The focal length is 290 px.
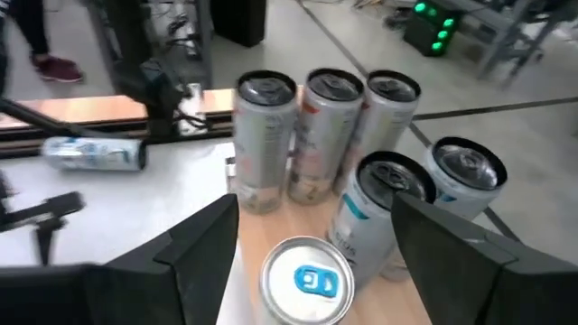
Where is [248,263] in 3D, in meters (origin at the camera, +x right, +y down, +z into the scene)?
(-0.039, 0.106, 0.304)

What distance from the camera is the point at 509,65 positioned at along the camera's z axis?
10.339 ft

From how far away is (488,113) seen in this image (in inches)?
94.35

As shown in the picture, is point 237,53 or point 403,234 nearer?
point 403,234

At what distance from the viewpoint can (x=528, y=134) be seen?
2.248 m

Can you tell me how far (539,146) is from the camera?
214.8cm

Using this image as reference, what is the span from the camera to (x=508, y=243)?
0.067 m

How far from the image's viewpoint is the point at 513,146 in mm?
2112

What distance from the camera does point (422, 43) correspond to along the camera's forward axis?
120.49 inches

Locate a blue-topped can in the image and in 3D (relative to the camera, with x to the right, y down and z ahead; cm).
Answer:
[308,282], at (1.2, 6.8, 16.4)

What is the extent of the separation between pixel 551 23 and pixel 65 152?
383.3 cm

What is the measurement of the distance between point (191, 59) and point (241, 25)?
0.754 metres

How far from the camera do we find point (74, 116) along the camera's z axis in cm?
63.2

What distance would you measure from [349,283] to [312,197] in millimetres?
185

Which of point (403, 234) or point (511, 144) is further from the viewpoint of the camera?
point (511, 144)

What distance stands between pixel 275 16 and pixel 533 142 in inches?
108.72

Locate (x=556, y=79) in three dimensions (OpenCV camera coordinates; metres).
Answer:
(2.813, -0.848, 3.013)

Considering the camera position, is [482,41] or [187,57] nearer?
[187,57]
